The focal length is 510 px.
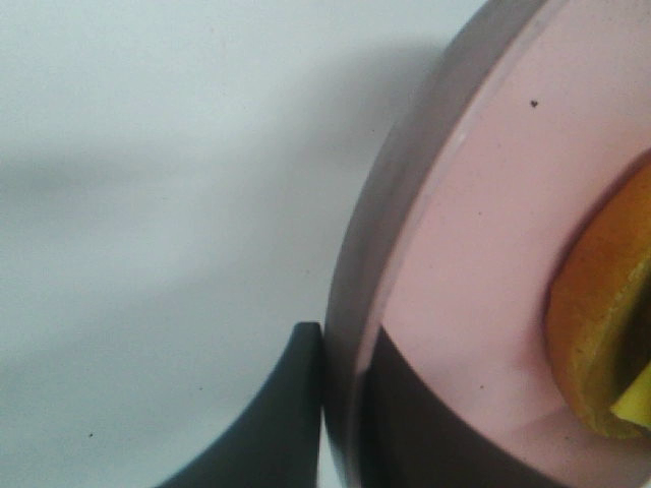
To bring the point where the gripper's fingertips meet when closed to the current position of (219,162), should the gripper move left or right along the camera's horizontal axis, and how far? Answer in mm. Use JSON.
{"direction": "left", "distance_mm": 41}

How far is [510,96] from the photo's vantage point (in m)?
0.111

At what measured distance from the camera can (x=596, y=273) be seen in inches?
5.49

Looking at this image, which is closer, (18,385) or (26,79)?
(26,79)

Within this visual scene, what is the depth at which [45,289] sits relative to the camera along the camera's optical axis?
17.4cm

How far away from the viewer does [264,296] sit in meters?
0.224

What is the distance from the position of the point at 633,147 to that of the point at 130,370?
0.186 meters

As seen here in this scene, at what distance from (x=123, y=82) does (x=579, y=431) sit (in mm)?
184

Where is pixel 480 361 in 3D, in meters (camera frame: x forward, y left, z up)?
(0.143, -0.043, -0.038)

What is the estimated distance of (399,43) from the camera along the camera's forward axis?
224 millimetres

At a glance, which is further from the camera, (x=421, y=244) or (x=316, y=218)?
(x=316, y=218)

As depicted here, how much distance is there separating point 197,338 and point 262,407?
140 millimetres

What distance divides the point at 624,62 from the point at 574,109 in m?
0.015

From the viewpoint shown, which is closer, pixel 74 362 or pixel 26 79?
pixel 26 79

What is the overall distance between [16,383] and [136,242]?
6.2 cm

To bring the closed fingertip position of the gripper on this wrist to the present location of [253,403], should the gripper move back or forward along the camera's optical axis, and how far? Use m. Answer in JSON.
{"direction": "back", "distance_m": 0.041}

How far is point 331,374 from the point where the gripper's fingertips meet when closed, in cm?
2.1

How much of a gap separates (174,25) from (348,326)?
13.1 centimetres

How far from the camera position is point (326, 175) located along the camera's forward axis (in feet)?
0.731

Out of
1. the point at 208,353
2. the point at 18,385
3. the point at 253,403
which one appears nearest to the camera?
the point at 253,403

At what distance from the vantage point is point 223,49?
7.22 inches

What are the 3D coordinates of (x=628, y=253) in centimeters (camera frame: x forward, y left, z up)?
(13.4, -7.9, -0.8)

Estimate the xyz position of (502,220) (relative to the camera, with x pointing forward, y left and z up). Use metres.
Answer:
(0.130, -0.045, 0.001)

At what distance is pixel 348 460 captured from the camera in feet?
0.267

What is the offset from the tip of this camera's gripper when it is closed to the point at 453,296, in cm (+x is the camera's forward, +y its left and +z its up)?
(1.1, -3.3, 1.3)

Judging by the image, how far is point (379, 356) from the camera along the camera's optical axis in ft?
0.309

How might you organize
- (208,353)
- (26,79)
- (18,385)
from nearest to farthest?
(26,79), (18,385), (208,353)
